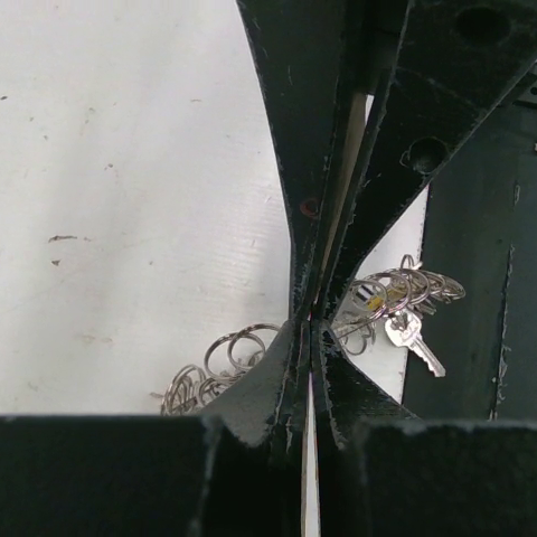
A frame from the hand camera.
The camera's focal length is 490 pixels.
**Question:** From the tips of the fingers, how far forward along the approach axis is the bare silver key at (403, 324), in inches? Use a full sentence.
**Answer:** The forward distance from the fingertips along the tool axis to the bare silver key at (403, 324) is 3.7 in.

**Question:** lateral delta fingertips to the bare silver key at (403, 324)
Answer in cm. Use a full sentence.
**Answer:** To be in line with the bare silver key at (403, 324), the fingertips should slide 5.7 cm to the right.

